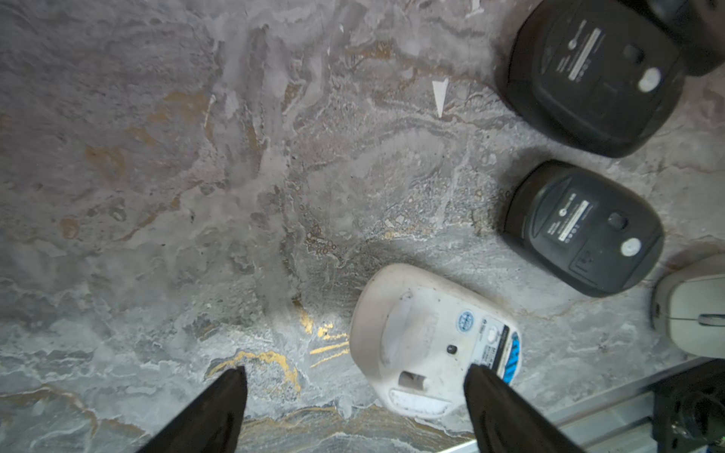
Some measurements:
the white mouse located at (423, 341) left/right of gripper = right
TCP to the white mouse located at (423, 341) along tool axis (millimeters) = 26
